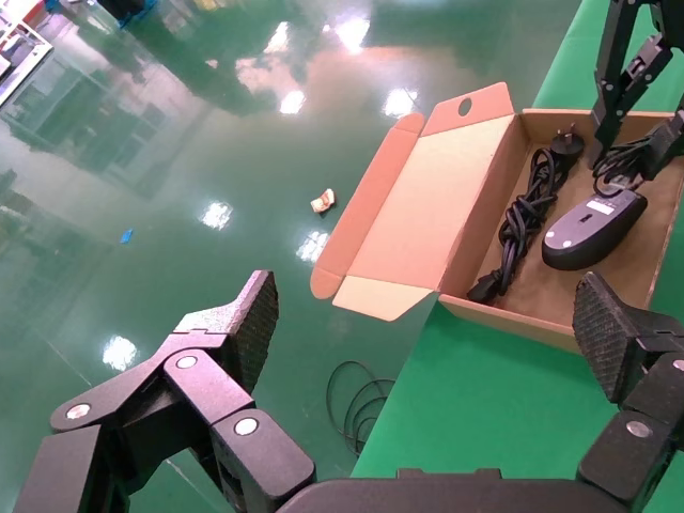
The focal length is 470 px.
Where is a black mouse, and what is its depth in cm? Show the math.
Position in the image: (585, 229)
Edge pixels: (547, 265), (639, 193)
Apparent span = √((639 − 547)² + (265 − 193)²) = 117 px
Real span ≈ 10.2 cm
Depth = focal length × real span / apparent span = 470 × 10.2 / 117 = 41.0 cm
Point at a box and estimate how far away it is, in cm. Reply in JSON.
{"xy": [415, 224], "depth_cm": 54.4}
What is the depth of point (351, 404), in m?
1.327
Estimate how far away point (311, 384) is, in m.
1.425
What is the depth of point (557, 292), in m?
0.451
